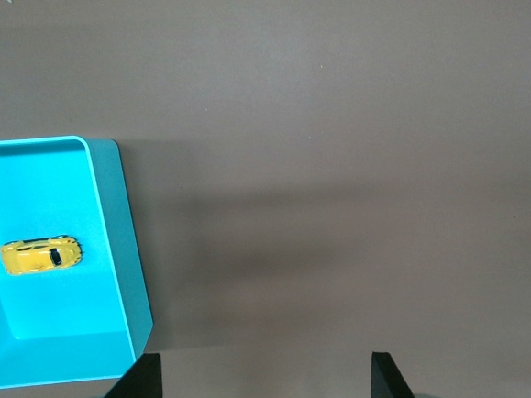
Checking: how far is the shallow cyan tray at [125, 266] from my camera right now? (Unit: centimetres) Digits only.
46.5
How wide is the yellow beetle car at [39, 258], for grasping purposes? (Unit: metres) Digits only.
0.048
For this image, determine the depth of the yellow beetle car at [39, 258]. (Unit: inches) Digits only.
19.5
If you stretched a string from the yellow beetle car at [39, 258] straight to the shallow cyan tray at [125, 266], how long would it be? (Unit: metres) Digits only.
0.139
